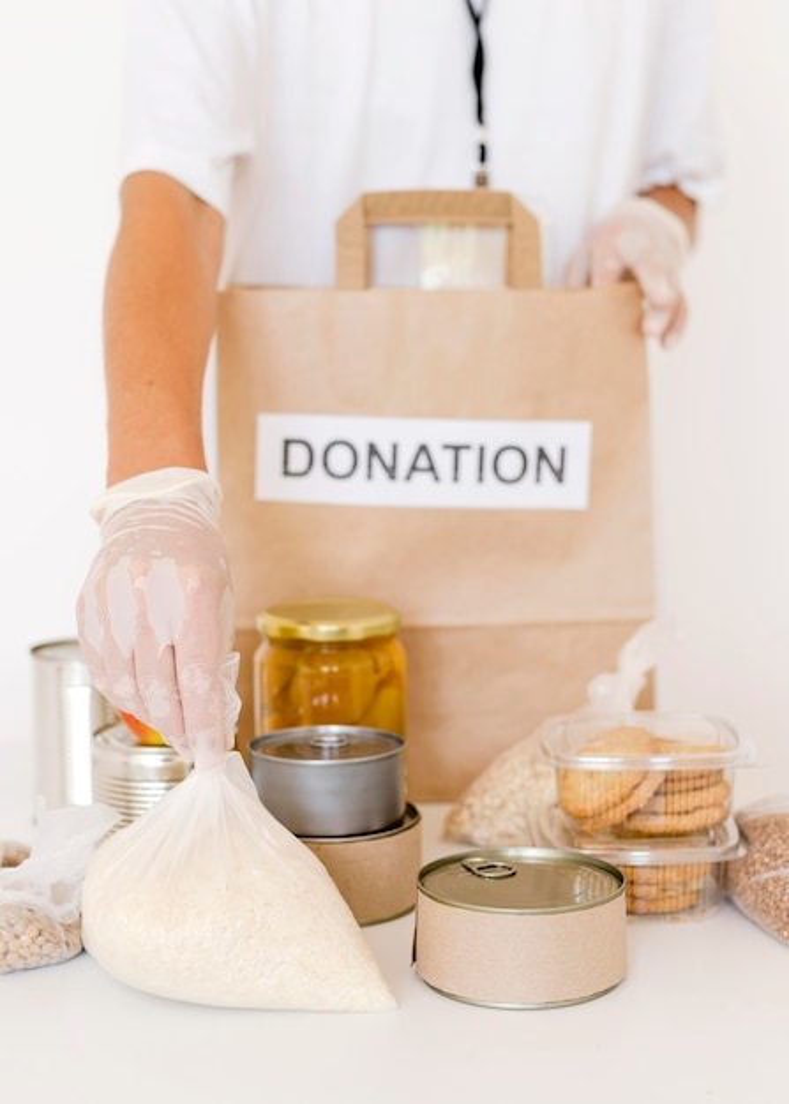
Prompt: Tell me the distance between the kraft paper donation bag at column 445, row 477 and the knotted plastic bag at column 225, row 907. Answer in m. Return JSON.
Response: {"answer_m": 0.49}

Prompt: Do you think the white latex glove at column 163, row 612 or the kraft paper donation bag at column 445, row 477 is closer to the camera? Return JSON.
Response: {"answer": "white latex glove"}

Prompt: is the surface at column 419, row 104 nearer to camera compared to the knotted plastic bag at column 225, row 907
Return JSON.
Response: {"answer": false}

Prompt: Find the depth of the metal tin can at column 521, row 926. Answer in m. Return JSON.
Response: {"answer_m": 1.09}

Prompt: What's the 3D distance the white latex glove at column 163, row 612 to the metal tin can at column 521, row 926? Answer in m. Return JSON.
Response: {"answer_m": 0.24}

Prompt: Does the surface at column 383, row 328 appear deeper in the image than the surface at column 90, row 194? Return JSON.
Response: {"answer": false}

